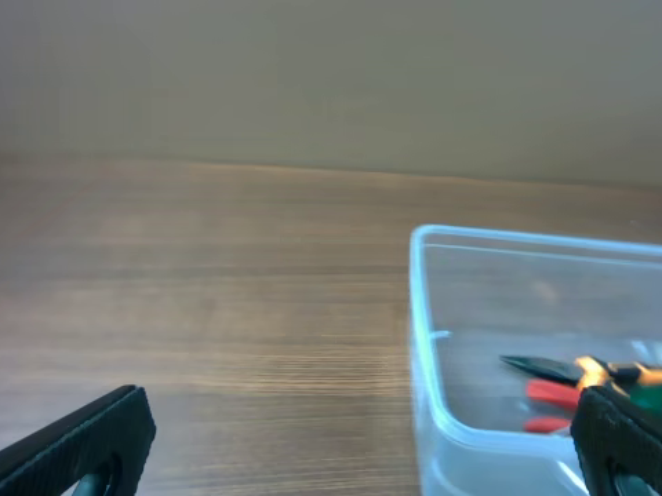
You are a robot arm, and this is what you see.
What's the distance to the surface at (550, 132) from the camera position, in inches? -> The surface at (550, 132) sits about 23.9in away.
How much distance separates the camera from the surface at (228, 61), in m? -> Roughly 0.556m from the viewpoint.
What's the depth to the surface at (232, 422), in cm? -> Roughly 31.3cm from the viewpoint.
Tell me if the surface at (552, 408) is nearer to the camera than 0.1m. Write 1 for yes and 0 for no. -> 0
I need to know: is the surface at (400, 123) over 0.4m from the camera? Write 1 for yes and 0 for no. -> 1
